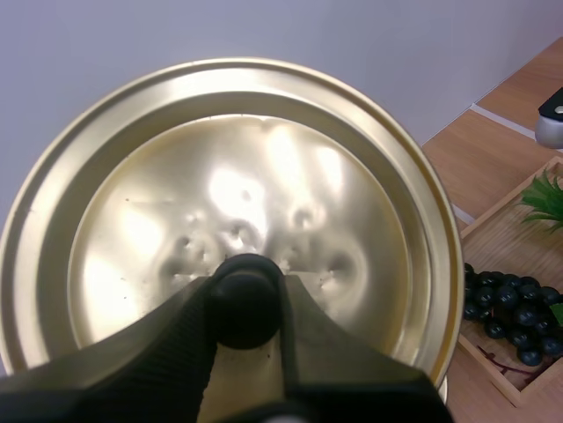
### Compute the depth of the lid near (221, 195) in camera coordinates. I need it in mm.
160

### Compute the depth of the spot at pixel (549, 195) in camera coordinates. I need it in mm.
372

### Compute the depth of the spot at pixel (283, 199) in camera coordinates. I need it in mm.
162

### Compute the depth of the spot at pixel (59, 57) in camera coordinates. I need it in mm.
225

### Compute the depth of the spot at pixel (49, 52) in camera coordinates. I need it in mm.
221

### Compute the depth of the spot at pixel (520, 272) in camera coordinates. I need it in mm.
387

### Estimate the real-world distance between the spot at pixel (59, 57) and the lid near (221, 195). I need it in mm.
167

